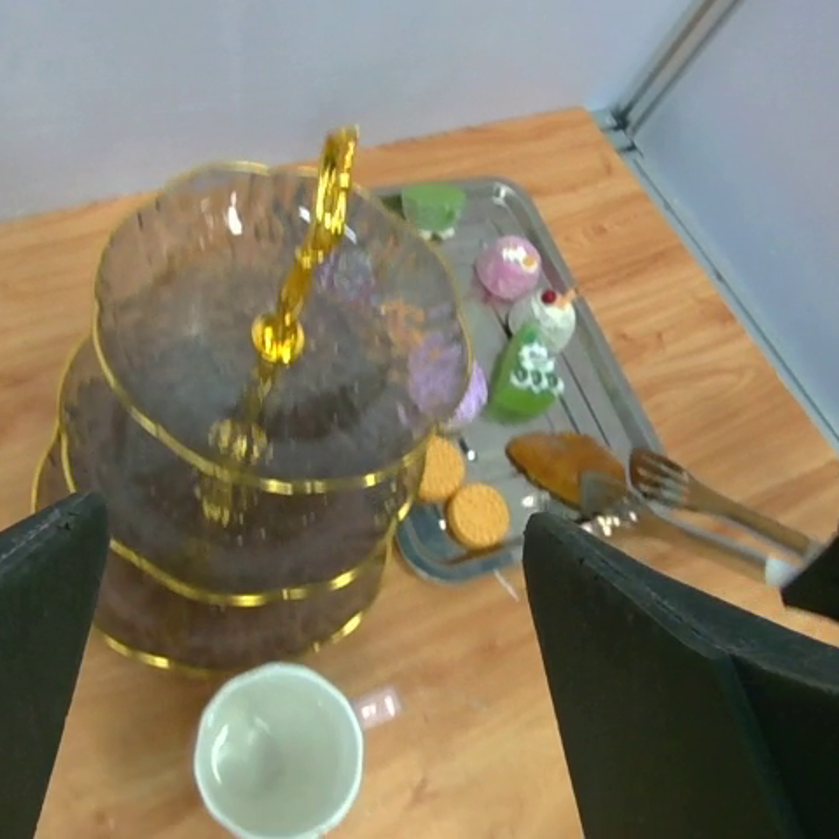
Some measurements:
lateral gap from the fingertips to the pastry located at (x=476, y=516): right by 114 millimeters
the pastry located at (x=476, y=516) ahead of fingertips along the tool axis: 228 millimeters
